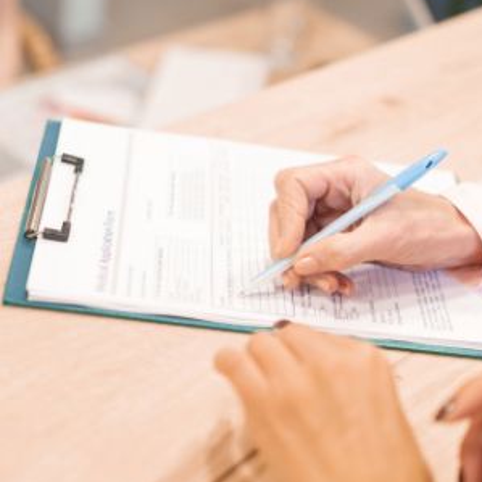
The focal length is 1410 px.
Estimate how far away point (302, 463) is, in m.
0.669
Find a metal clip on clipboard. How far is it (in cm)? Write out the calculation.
Pixel: (42, 197)
Endpoints: (36, 239), (65, 153)
Size in the image = √((65 − 36)² + (239 − 153)²) = 91 px
Physical size ≈ 5.1 cm
Depth = focal length × physical size ÷ size in the image = 1410 × 5.1 ÷ 91 = 79.0 cm
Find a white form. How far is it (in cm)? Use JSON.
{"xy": [221, 244], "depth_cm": 81.6}
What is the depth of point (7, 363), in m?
0.720
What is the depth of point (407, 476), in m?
0.664
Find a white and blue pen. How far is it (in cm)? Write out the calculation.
Pixel: (358, 211)
Endpoints: (249, 287), (445, 150)
Size in the image = √((445 − 249)² + (287 − 150)²) = 239 px
Physical size ≈ 13.6 cm
Depth = focal length × physical size ÷ size in the image = 1410 × 13.6 ÷ 239 = 80.2 cm
